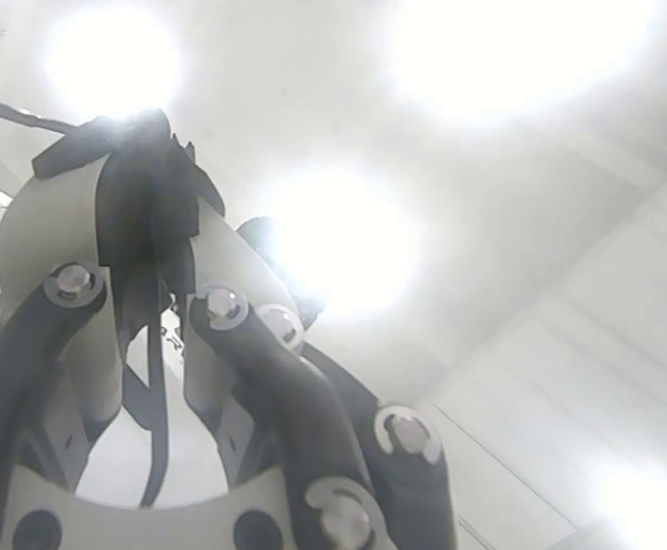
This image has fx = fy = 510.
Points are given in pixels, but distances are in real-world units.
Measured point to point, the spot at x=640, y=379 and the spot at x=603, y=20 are 2.489 m apart.
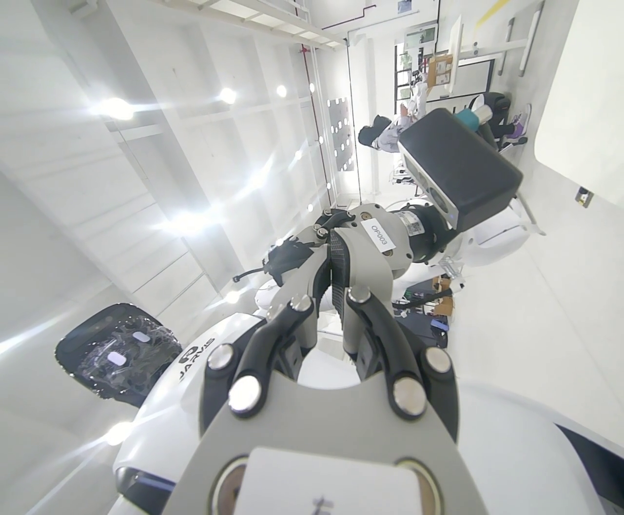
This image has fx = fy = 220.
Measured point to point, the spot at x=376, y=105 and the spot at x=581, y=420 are 6.218 m apart.
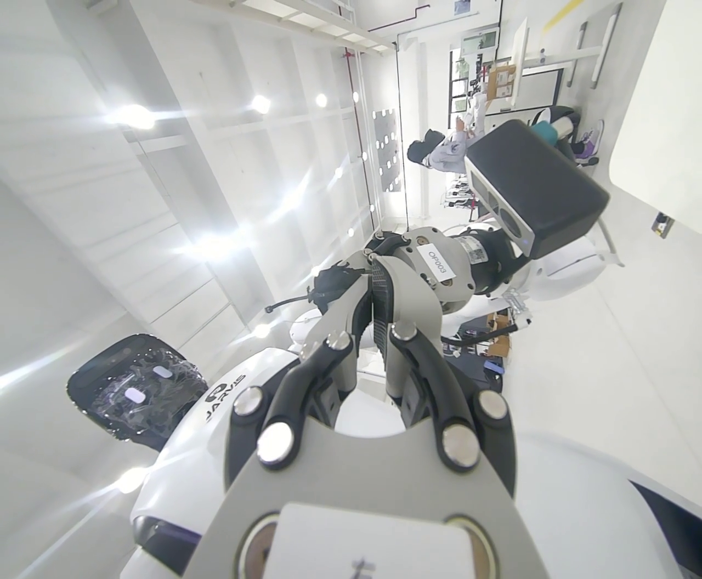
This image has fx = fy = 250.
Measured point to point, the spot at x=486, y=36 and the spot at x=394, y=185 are 3.302 m apart.
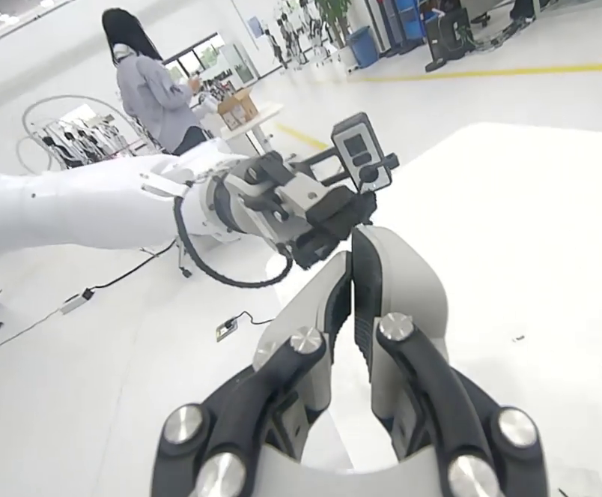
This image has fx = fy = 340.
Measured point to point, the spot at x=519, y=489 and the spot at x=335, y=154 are 0.274 m apart.
